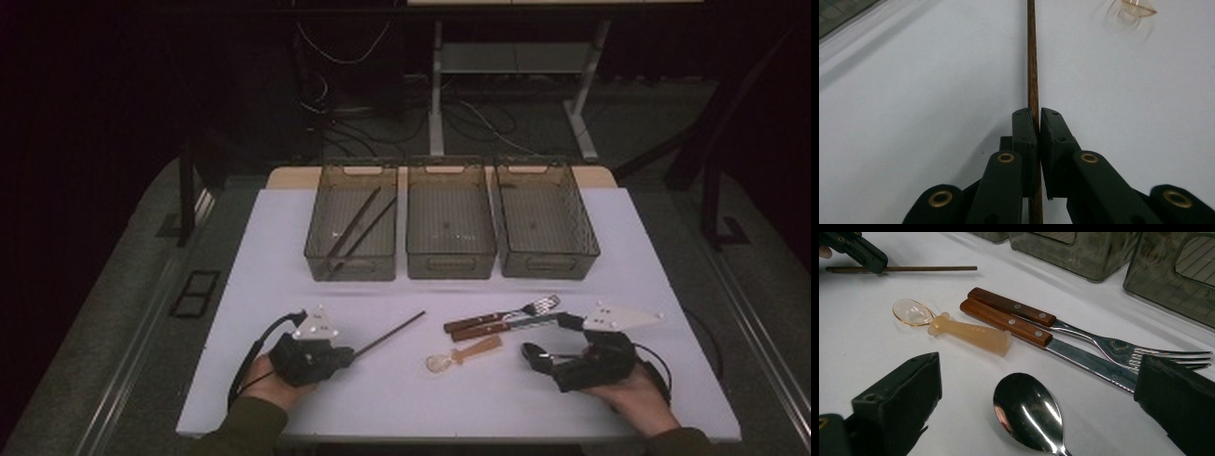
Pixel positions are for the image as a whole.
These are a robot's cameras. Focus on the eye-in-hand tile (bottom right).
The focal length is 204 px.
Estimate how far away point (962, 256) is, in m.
0.293
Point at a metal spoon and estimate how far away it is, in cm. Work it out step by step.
Pixel: (1029, 412)
Endpoints: (1011, 435), (1056, 403)
Span in pixels = √((1056 - 1011)² + (435 - 403)²) = 55 px
Real span ≈ 3.3 cm
Distance = focal length · real span / span in pixels = 204 · 3.3 / 55 = 12.2 cm
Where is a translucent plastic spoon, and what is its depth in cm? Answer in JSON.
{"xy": [969, 331], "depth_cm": 17.1}
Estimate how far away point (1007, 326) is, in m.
0.173
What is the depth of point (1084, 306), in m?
0.189
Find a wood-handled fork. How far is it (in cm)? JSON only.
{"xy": [1119, 348], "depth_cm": 15.1}
